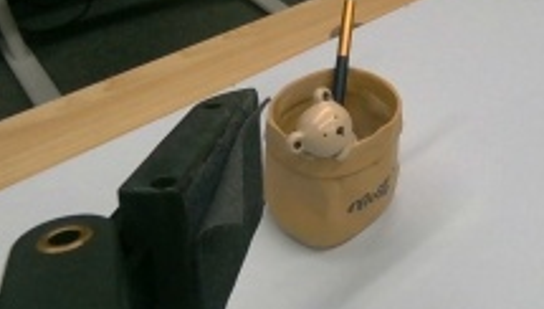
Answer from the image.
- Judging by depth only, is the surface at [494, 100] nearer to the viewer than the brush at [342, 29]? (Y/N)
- N
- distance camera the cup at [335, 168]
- around 288mm
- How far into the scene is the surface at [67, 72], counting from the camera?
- around 1650mm
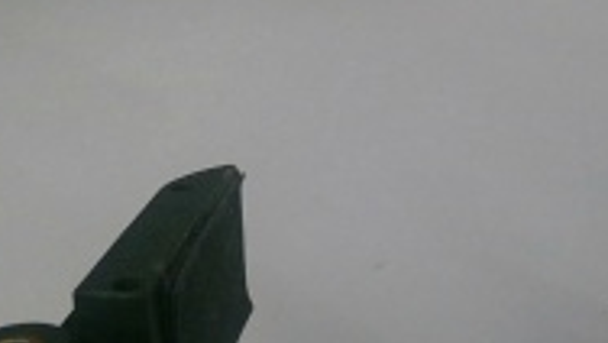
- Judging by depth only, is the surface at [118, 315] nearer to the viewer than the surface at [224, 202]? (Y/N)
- Y
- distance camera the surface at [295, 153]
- around 207mm
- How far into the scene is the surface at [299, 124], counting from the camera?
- around 217mm
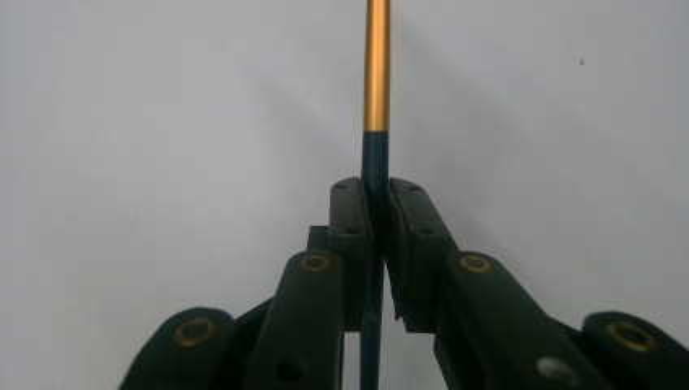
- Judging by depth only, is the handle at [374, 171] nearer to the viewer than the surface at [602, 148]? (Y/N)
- Y
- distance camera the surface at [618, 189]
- around 150mm
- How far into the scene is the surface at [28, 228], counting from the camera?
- around 175mm
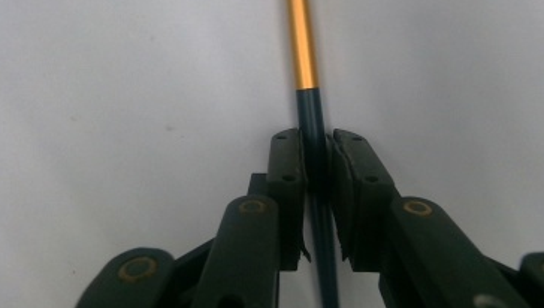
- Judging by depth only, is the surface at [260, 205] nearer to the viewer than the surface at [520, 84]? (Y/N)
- Y
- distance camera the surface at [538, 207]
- around 106mm
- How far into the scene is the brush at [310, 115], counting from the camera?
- around 95mm
